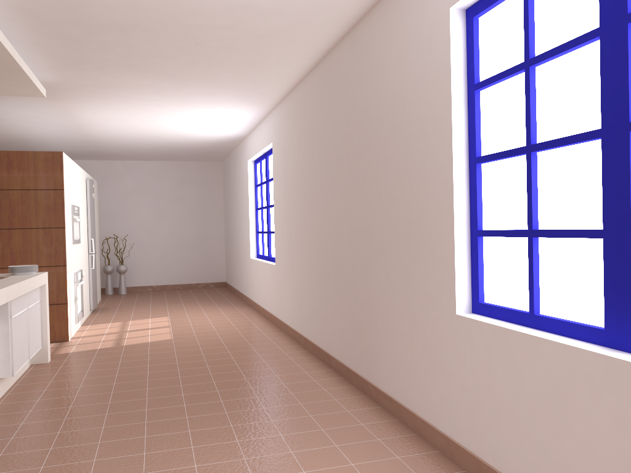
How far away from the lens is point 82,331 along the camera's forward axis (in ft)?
20.9

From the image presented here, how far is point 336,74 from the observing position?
162 inches

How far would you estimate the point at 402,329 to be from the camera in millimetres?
3141

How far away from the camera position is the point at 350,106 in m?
3.85

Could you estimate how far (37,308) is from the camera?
4.63 metres

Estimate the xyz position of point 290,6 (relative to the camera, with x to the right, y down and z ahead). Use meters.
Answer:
(-0.15, -1.41, 3.36)

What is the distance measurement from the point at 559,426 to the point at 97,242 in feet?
27.2

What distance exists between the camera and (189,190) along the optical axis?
35.1 feet

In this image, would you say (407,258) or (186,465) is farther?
(407,258)

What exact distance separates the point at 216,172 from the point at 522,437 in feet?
30.8

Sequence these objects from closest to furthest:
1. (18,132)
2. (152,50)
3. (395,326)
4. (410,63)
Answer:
(410,63) < (395,326) < (152,50) < (18,132)

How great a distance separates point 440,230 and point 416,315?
1.78 feet

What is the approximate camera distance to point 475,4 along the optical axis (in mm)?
2495

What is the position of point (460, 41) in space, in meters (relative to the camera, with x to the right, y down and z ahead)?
(0.68, -0.91, 2.56)

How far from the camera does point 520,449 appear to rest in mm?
2140

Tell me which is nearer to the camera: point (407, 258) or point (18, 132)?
point (407, 258)

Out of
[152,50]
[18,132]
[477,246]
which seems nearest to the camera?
[477,246]

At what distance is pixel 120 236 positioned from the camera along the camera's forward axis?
10345mm

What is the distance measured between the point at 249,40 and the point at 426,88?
170cm

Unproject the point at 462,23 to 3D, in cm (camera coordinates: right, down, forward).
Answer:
(69, -100, 257)

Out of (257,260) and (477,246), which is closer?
(477,246)

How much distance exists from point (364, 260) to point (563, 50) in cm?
197

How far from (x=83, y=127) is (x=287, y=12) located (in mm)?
4525
